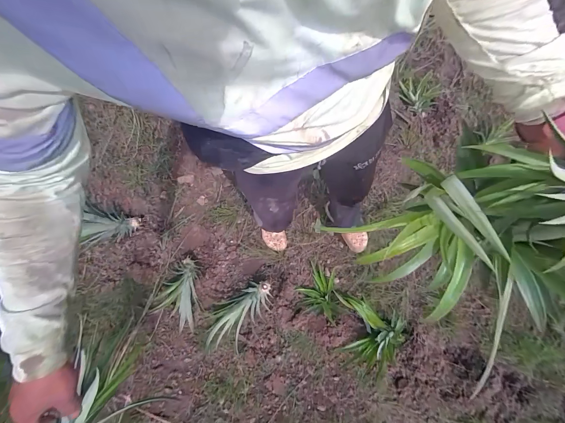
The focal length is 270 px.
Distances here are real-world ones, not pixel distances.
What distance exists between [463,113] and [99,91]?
5.393 ft

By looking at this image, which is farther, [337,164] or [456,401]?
[456,401]

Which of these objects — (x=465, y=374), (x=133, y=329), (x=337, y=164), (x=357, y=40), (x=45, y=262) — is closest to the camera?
(x=357, y=40)

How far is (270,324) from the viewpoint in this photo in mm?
1322

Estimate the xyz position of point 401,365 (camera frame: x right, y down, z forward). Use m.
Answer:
(0.600, 0.774, 1.334)

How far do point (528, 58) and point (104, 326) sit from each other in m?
1.618

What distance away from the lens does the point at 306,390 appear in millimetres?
1317

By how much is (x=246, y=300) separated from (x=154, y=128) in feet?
3.091

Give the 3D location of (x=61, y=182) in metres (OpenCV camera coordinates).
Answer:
(-0.268, -0.035, 0.322)

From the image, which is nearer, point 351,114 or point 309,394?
point 351,114

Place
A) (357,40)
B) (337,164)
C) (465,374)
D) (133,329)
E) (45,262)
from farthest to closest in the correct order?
(465,374) > (133,329) > (337,164) > (45,262) > (357,40)

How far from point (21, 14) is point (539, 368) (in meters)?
2.133

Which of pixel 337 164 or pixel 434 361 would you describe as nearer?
pixel 337 164

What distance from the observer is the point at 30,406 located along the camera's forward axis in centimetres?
34.6

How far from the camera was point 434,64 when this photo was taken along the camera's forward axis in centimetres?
132.1

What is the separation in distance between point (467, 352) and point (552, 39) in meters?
1.603

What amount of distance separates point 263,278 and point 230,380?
0.508 m

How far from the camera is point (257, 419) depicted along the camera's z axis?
1.294 meters

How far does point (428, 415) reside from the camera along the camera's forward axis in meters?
1.363

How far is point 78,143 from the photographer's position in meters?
0.298

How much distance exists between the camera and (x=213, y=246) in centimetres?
133.8

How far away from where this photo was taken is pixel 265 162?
1.707ft

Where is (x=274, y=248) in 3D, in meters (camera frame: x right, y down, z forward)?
(-0.038, 0.178, 1.292)
